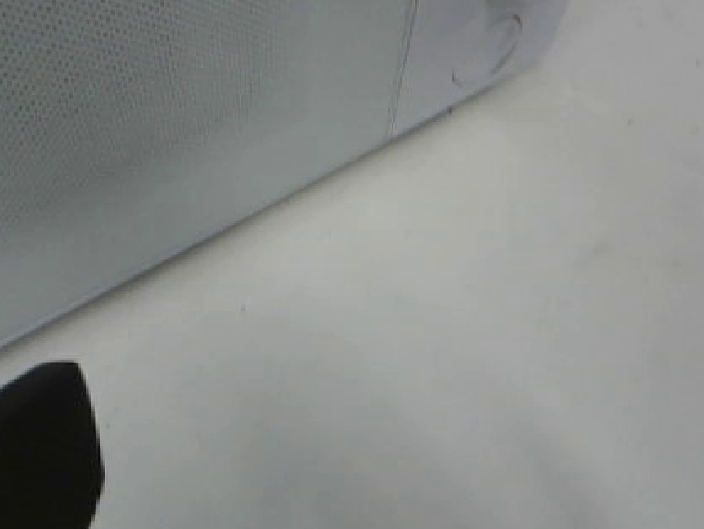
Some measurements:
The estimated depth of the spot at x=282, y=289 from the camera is 32.1 cm.
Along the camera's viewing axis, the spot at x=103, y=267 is 28.4 cm out.
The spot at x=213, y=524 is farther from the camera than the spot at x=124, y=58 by 6.5 cm.
